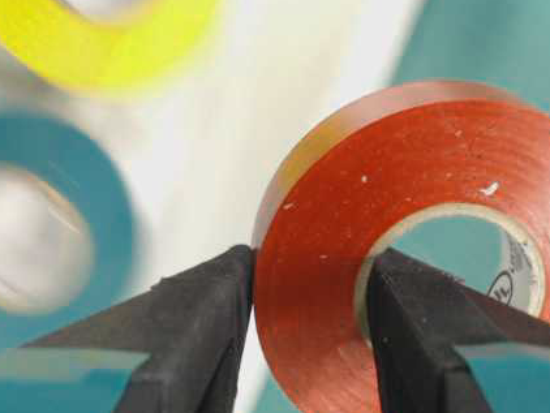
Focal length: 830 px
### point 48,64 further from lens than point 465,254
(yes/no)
no

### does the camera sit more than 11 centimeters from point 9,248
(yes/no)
yes

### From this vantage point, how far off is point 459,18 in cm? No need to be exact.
roughly 28 centimeters

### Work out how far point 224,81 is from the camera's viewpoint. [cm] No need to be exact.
roughly 26 centimeters

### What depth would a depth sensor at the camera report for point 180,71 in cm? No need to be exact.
roughly 24 centimeters

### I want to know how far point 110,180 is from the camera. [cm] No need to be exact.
roughly 24 centimeters

